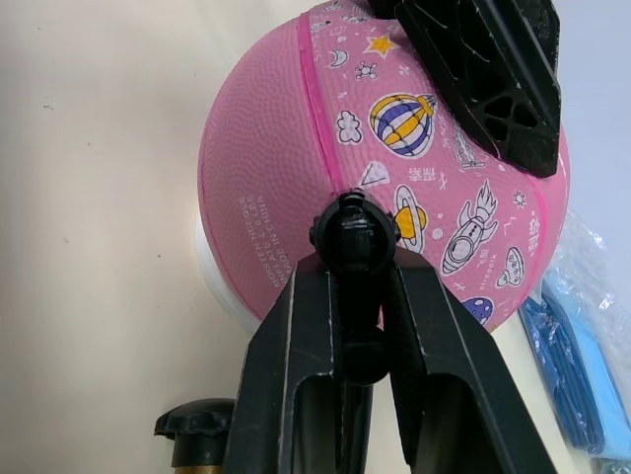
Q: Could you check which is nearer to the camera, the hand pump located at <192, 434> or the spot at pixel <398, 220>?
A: spot at pixel <398, 220>
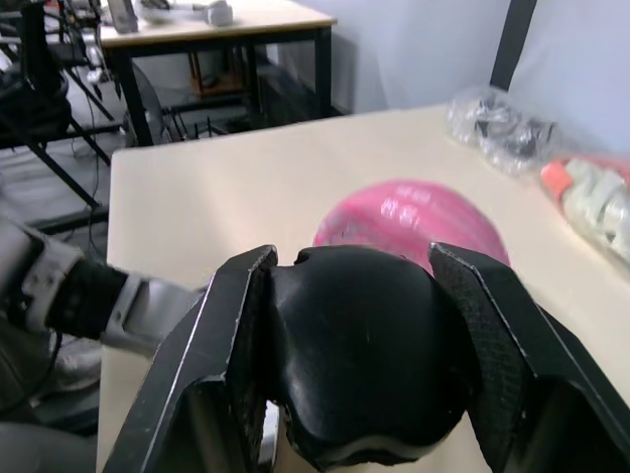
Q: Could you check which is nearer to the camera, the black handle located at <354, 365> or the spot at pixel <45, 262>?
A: black handle located at <354, 365>
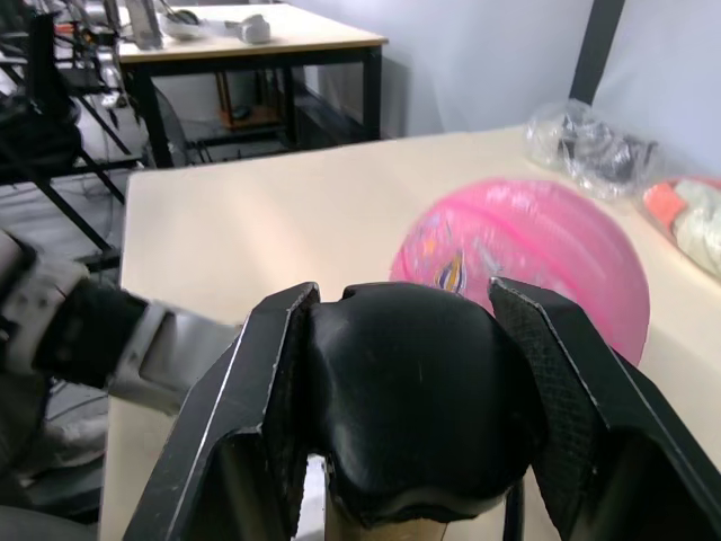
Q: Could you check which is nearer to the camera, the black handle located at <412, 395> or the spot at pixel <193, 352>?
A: black handle located at <412, 395>
